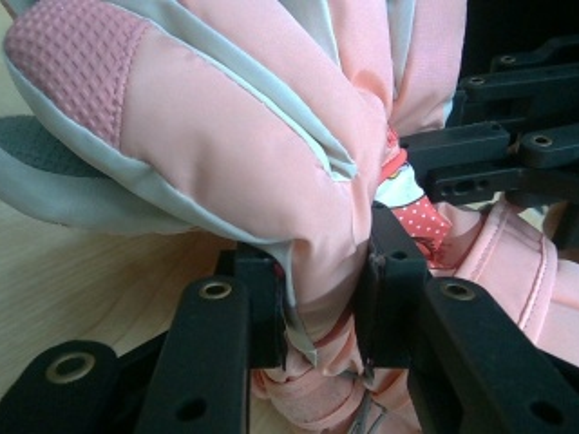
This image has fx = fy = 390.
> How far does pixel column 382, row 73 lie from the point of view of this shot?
9 cm
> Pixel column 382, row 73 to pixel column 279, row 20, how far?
3 cm
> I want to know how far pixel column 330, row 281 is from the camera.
8 cm
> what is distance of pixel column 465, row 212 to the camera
10 cm
